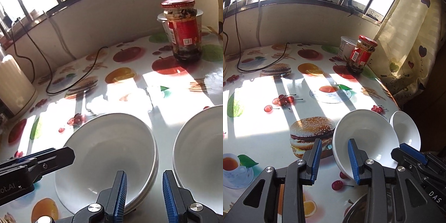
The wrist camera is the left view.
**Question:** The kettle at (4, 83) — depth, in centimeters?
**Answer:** Around 42.4 cm.

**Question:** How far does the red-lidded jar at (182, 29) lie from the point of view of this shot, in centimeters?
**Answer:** Depth: 27.1 cm.

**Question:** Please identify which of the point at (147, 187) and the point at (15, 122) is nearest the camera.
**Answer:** the point at (147, 187)

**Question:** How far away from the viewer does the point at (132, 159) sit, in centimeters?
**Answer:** About 16.6 cm from the camera.

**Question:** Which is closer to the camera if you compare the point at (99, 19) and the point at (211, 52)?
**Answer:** The point at (211, 52), it seems.

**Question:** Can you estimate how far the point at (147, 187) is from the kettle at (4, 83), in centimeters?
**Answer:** Close to 49.1 cm.

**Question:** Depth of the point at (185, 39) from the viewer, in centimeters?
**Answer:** Looks like 28.3 cm.

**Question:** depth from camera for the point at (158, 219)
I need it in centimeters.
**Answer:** 14.8 cm.

